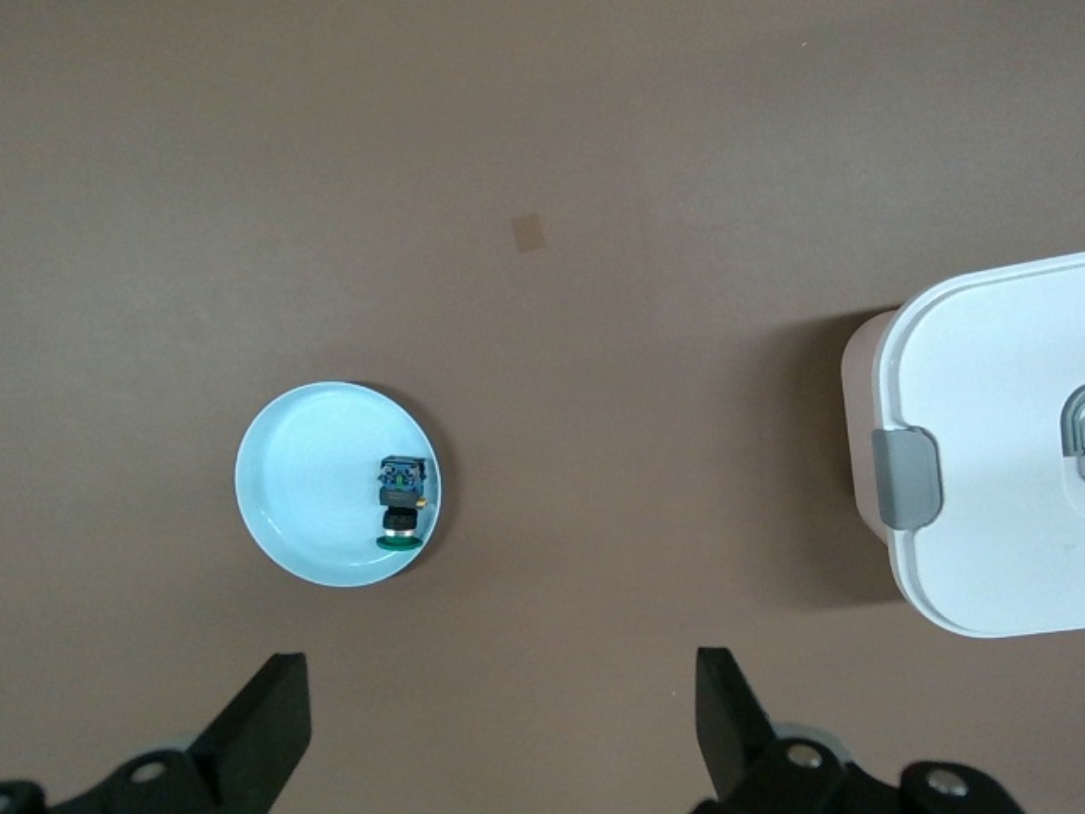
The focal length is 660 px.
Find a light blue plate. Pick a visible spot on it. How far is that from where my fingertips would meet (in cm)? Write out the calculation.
Where the fingertips would meet: at (506, 662), depth ≈ 16.4 cm
Light blue plate: at (311, 453), depth ≈ 58.9 cm
Ahead = object depth - fingertip depth = 58.9 - 16.4 = 42.5 cm
Right of the fingertips ≈ -20.2 cm
Down from the fingertips ≈ -2.7 cm
Total distance = sqrt(ahead^2 + right^2 + down^2) = sqrt(42.5^2 + (-20.2)^2 + (-2.7)^2) = 47.1 cm
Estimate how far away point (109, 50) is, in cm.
55.4
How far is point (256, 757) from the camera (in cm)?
12.5
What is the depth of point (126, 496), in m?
0.609
